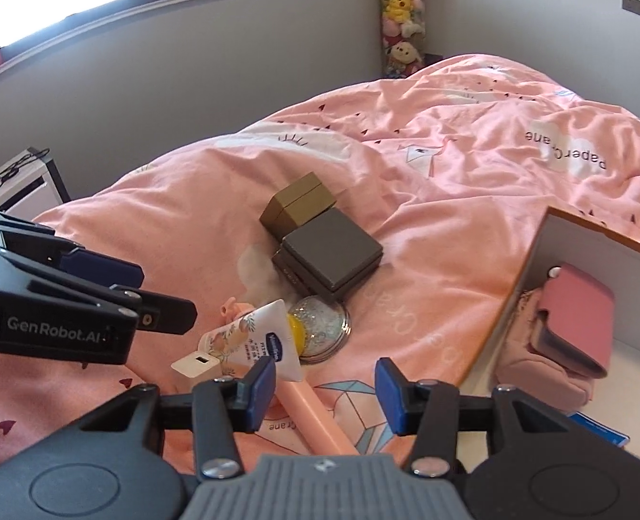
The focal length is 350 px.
What distance separates pixel x=327, y=385 from the camera? In mm, please. Answer in a sentence. Answer: Pixel x=327, y=385 has a depth from the camera of 285mm.
What's the camera depth reading for pixel x=218, y=60? In mm, please. Answer in a sentence. Answer: Along the camera's viewing axis, pixel x=218, y=60 is 1327mm out.
Camera distance of pixel x=96, y=426? In mm, please. Answer in a sentence. Answer: The z-distance from the camera to pixel x=96, y=426 is 62mm.
At what distance from the camera does pixel x=63, y=350 appear? In mm, please. Answer in a sentence. Answer: The range from the camera to pixel x=63, y=350 is 94mm.
Depth reading at pixel x=397, y=159? In mm, please. Answer in a sentence. Answer: By my estimate, pixel x=397, y=159 is 519mm from the camera.
how far is it pixel x=63, y=350 to pixel x=397, y=159
In mm, please. Answer in a sentence. Answer: The Euclidean distance from pixel x=63, y=350 to pixel x=397, y=159 measures 504mm.
Give me the range from the camera to pixel x=460, y=39. In mm, please. Answer in a sentence. Answer: Looking through the camera, pixel x=460, y=39 is about 1726mm away.
What depth would a depth sensor at the camera report for pixel x=558, y=378? In mm, please. Answer in a sentence. Answer: By my estimate, pixel x=558, y=378 is 222mm from the camera.
